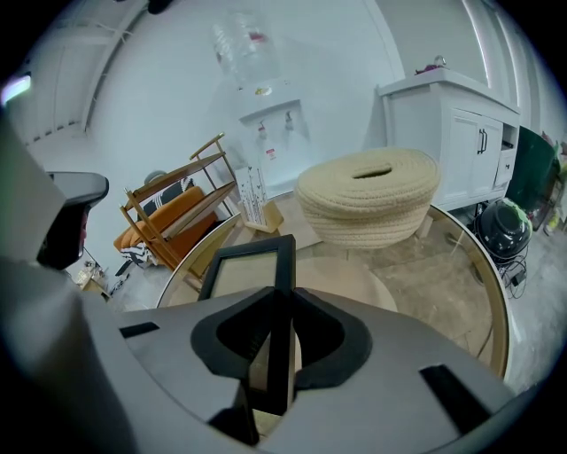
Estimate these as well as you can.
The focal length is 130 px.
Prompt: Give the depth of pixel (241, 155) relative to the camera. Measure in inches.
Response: I'd estimate 36.4 in.

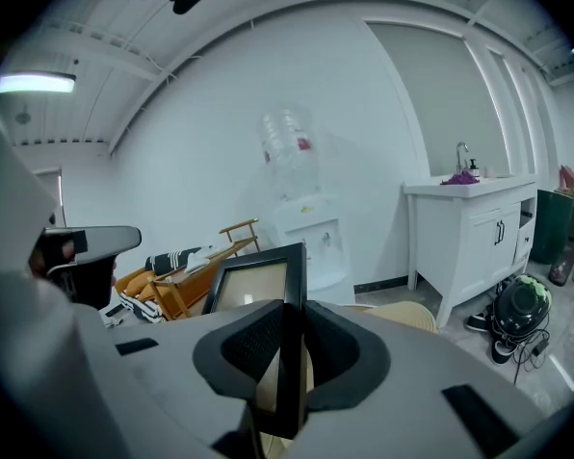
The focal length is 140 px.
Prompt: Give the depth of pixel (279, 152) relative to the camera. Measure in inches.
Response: I'd estimate 24.1 in.

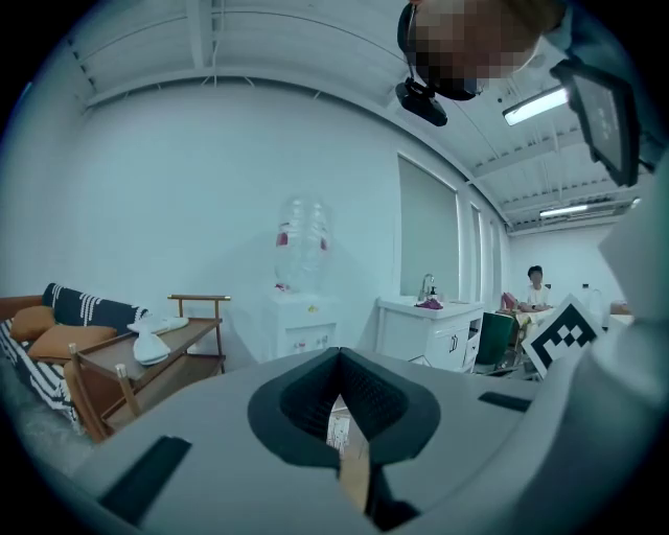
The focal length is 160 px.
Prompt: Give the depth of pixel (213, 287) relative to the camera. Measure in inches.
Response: I'd estimate 32.1 in.

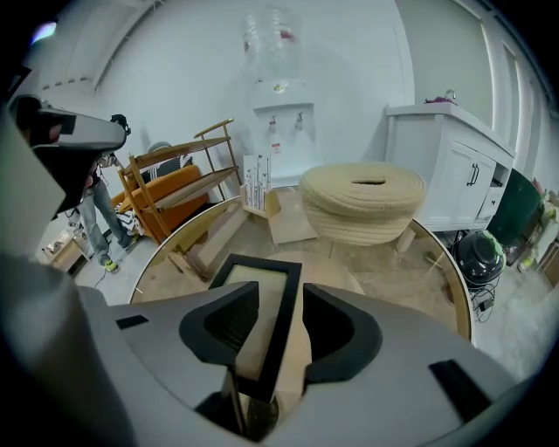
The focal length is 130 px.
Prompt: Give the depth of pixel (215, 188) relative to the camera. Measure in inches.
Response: I'd estimate 46.8 in.

